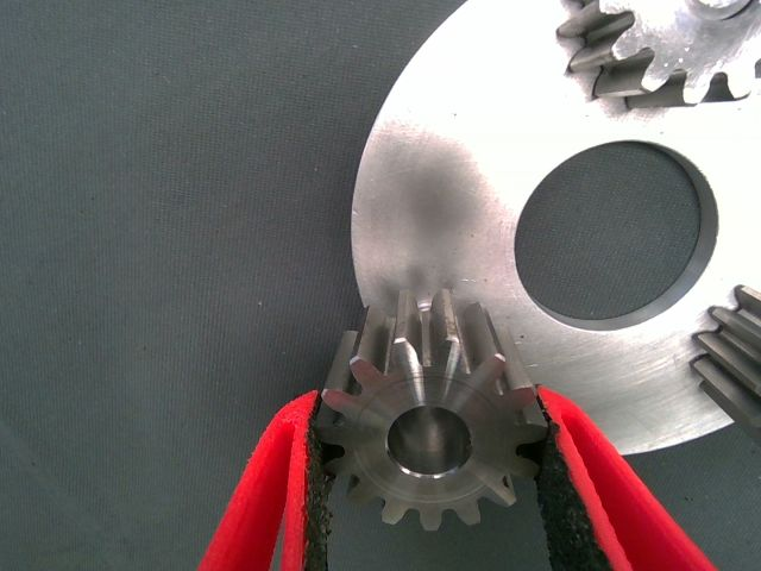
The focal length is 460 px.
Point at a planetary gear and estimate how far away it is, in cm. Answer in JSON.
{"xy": [429, 395], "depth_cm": 8.2}
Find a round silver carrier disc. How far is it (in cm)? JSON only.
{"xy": [484, 112], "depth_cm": 10.5}
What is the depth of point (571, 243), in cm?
12.1
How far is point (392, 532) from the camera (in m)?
0.166
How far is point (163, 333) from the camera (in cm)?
14.5
